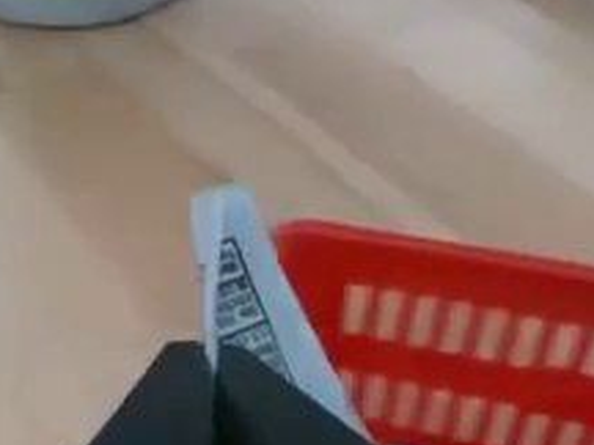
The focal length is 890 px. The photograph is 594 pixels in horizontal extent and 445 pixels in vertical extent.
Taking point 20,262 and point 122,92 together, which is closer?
point 20,262

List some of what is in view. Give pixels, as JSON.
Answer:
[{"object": "white packet", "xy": [224, 331]}]

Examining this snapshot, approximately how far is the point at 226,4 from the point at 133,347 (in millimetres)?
205

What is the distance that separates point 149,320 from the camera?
258 millimetres

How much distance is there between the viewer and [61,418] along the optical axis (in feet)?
0.750

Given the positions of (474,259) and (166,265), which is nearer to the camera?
(474,259)

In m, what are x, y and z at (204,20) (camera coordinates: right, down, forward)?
(-0.041, -0.088, 0.392)

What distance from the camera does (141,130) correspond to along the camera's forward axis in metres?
0.330

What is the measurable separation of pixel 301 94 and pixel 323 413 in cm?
27.4

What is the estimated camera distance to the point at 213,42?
37.8 cm

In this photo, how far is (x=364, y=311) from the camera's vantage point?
0.212 metres

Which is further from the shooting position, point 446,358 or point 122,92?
point 122,92

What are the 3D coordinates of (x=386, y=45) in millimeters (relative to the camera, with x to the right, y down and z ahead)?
(34, -73, 385)

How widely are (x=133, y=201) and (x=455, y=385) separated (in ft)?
0.426

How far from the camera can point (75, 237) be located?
11.14 inches

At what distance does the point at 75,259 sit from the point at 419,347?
0.380 feet

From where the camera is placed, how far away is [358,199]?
308mm

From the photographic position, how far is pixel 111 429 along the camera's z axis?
0.079 meters
